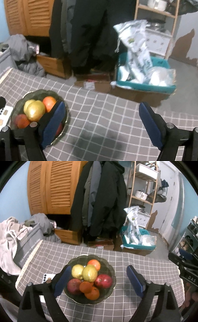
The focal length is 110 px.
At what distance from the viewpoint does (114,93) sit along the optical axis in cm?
62.3

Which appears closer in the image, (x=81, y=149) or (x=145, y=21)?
(x=81, y=149)

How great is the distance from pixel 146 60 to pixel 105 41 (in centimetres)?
28.5

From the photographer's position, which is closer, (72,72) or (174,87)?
(174,87)

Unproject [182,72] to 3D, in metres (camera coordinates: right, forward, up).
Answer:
(1.166, 1.209, 0.098)

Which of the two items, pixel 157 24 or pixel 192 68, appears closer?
pixel 157 24

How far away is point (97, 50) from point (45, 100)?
0.460 meters

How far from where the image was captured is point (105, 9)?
0.499 metres

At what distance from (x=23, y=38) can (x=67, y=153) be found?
92.3cm

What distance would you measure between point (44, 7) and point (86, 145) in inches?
33.23

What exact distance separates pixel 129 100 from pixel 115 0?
1.705ft

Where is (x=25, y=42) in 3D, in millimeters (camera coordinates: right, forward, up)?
(-627, 741, 307)

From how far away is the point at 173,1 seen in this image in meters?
0.550

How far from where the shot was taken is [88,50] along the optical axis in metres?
0.655

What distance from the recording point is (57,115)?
9.4cm

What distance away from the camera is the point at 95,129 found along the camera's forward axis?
336 millimetres

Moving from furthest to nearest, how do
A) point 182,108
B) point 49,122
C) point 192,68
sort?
point 192,68 > point 182,108 > point 49,122

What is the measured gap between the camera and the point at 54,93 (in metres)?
0.402

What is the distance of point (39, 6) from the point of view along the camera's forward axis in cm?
58.6

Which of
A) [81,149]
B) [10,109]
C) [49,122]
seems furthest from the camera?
[10,109]

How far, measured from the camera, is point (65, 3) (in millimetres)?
477

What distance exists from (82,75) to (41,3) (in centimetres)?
66.6

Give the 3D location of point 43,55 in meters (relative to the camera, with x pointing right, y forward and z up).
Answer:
(-0.533, 0.942, 0.235)
